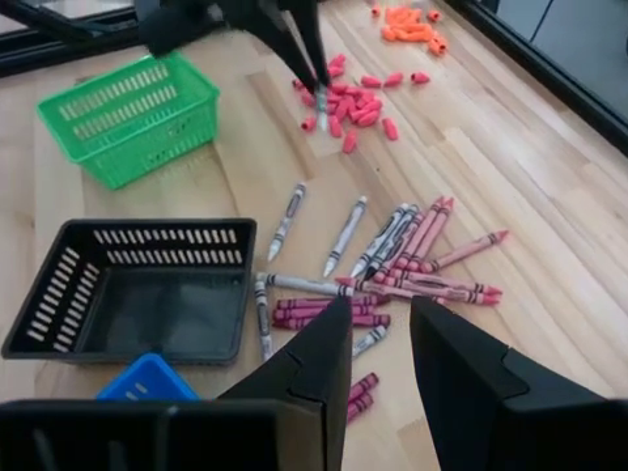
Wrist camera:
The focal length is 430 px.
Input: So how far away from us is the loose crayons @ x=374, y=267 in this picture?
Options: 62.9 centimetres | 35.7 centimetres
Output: 35.7 centimetres
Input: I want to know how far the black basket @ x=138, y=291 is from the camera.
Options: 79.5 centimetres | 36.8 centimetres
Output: 36.8 centimetres
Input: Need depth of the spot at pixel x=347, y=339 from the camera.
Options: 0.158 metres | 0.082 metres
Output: 0.082 metres
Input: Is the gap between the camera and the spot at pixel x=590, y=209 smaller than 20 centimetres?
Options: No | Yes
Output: No
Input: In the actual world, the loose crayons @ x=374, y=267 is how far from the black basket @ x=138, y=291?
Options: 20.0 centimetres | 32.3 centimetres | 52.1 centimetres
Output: 20.0 centimetres
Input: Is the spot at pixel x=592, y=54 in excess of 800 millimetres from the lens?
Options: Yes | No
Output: Yes
